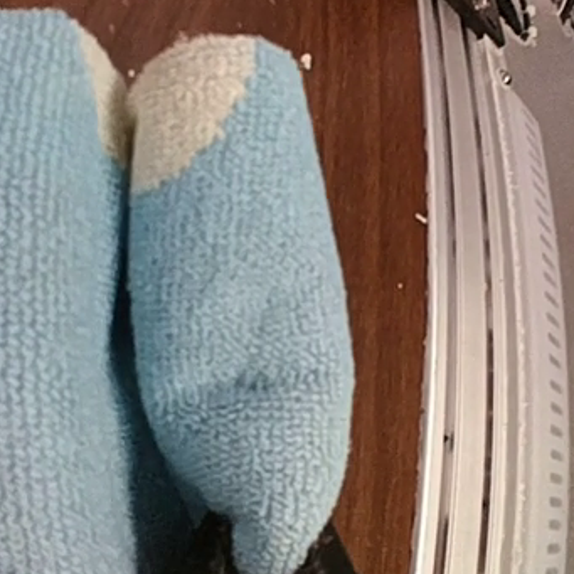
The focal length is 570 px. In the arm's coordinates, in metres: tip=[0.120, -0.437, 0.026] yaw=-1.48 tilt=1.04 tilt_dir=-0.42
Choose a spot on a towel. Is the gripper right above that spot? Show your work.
Towel: pixel (27, 310)
Where the gripper would land: (208, 528)
Offset right in the picture ≈ -0.052 m
Offset up in the picture ≈ 0.030 m
Picture right, in the arm's axes = (cos(yaw), sin(yaw)) = (cos(-1.48), sin(-1.48)) = (0.091, -0.996)
Picture up, in the arm's axes = (-sin(yaw), cos(yaw)) = (0.996, 0.091)
Move = offset right × picture right + offset up × picture up = -0.052 × (0.091, -0.996) + 0.030 × (0.996, 0.091) = (0.025, 0.055) m
New position = tip + move = (0.120, -0.437) + (0.025, 0.055) = (0.145, -0.382) m
Length of the move = √(0.025² + 0.055²) = 0.060 m
Lined up (within 0.02 m)? 0.060 ≥ 0.02, so no
